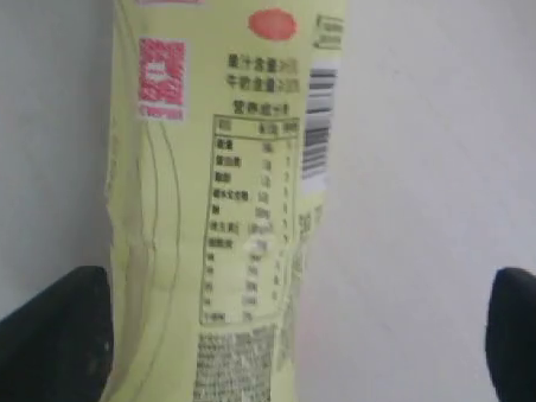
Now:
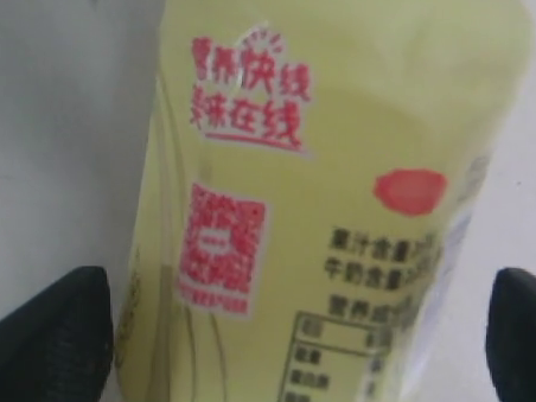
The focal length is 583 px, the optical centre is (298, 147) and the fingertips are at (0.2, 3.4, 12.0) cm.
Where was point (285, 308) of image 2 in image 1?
[206, 112]
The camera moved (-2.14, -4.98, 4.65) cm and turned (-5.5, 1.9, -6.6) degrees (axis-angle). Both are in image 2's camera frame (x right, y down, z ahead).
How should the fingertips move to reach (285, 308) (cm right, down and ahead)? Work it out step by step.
Match in image 1: (206, 112)
Lens distortion: small
With the camera's turn undone = (206, 112) rotated by (5.5, -1.9, 6.6) degrees = (193, 43)
Disparity in y = 43 - 308 = -265 px
Pixels from centre = 43 - 147 = -104 px
Depth = (focal length × move down - pixels from centre × move ahead) / disparity = (583 × (-4.98) - (-104) × 4.65) / (-265) = (-2903.34 - (-483.6)) / (-265) = -2419.74 / (-265) = 9.1 cm
Right of the camera = (x - centre x) × depth / focal length = (285 - 298) × 9.1 / 583 = -0.2 cm
Down from the camera = (y - centre y) × depth / focal length = (308 - 147) × 9.1 / 583 = 2.5 cm
From the fingertips = (right, down, depth) - fingertips = (-0.2, 2.5, 9.1) - (0.2, 3.4, 12.0) = (-0.4, -0.9, -2.9) cm
If I closed now, would that point be between the fingertips? maybe
